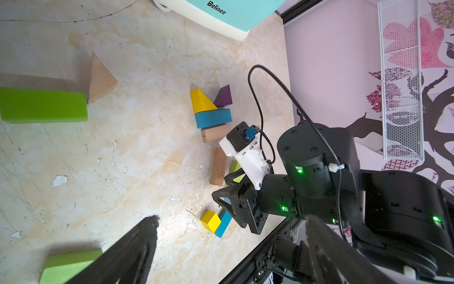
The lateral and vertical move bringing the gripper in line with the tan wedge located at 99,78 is 16.0 centimetres left and 5.9 centimetres up.
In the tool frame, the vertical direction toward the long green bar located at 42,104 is up.
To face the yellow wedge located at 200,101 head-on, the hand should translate 5.3 centimetres left and 0.8 centimetres up.
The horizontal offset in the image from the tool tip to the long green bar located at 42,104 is 19.0 centimetres left.
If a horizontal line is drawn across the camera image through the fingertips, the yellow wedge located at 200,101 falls above it.
